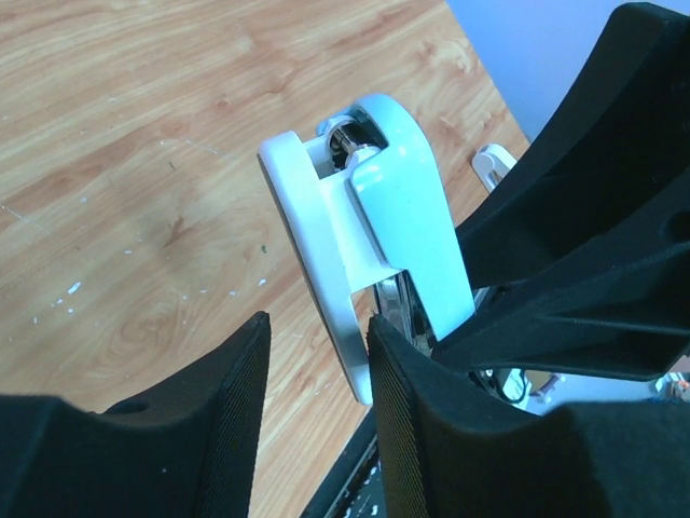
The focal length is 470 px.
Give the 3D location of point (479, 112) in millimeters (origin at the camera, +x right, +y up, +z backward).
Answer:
(171, 186, -605)

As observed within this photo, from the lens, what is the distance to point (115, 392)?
0.260 meters

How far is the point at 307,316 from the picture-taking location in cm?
35.9

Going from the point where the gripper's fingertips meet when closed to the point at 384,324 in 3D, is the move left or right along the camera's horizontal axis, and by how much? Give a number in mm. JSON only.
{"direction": "right", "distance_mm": 20}

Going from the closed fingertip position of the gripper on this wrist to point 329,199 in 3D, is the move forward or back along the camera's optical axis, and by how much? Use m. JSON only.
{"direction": "back", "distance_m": 0.033}

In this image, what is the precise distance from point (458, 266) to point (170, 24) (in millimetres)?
316

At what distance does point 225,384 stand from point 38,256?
223 mm

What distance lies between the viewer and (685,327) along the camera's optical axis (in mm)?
148

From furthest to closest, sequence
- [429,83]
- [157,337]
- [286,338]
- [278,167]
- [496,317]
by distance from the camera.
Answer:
[429,83] > [286,338] > [157,337] > [496,317] > [278,167]

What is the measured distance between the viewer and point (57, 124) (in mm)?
273

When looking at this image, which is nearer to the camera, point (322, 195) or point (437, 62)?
point (322, 195)

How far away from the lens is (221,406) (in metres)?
0.077

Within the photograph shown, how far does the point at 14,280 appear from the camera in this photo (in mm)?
241

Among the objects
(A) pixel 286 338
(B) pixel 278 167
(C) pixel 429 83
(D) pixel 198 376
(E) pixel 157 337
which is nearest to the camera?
(D) pixel 198 376

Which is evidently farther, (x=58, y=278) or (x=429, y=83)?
(x=429, y=83)

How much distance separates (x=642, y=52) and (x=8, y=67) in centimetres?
31.6

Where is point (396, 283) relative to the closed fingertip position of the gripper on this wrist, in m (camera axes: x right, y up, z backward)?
(0.024, 0.013, 0.008)

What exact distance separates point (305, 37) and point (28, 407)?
1.491 ft

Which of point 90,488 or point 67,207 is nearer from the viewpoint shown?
point 90,488

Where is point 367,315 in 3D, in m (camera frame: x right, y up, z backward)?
(0.018, -0.048, -0.400)

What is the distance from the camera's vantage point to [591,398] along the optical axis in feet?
2.009

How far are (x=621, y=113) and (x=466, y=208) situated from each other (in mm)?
382

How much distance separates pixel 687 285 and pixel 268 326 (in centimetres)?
12.9

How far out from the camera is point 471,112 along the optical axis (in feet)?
1.940

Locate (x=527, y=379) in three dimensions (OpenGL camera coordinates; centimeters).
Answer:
(20.3, -13.4, -52.7)

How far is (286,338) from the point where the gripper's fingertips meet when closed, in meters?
0.201

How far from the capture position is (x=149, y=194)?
30.1cm
